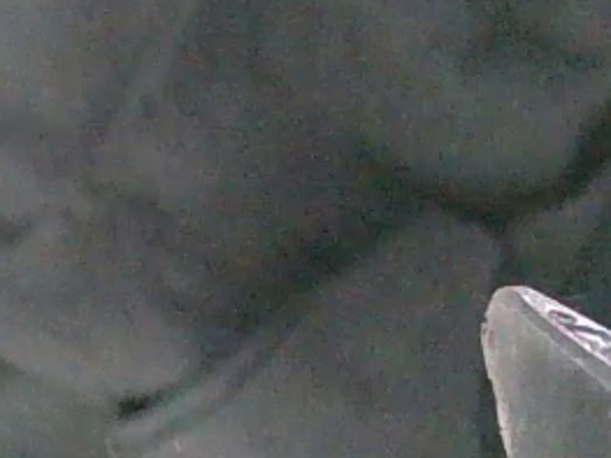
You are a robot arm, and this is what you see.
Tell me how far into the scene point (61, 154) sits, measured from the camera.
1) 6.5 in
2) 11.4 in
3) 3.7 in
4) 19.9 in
2
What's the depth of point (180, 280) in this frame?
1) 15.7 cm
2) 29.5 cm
2
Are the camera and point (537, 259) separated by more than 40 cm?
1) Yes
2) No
2
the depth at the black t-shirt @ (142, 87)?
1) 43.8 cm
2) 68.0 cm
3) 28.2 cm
3
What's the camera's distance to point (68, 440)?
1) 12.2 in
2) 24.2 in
1
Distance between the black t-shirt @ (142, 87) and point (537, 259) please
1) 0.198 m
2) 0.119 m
2
